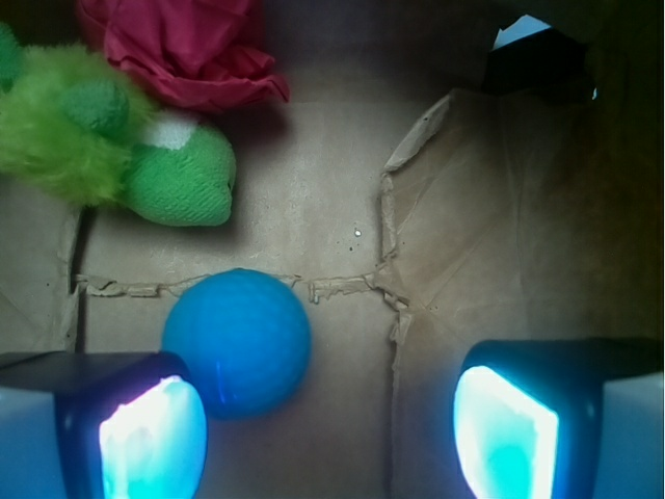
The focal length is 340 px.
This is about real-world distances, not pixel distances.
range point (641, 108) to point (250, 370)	11.7 centimetres
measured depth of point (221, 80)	8.5 centimetres
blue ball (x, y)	(238, 341)
